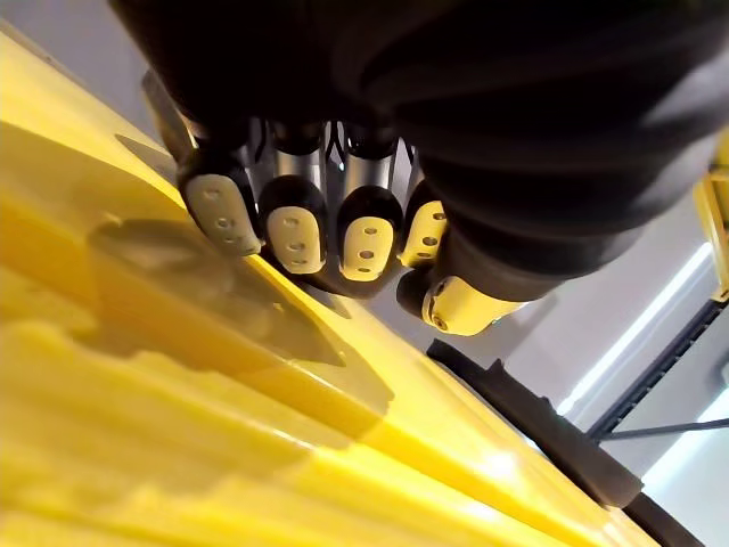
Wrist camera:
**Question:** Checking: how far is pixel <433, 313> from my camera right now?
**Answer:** About 0.111 meters.

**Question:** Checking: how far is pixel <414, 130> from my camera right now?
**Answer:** About 0.061 meters.

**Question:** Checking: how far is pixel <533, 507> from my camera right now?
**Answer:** About 0.114 meters.

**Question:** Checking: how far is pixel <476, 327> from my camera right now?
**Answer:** About 0.108 meters.

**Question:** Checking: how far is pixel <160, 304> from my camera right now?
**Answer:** About 0.063 meters.

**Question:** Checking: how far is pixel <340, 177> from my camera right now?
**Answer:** About 0.167 meters.

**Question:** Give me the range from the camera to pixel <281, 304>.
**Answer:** About 0.126 meters.

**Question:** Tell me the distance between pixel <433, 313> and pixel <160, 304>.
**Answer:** About 0.076 meters.

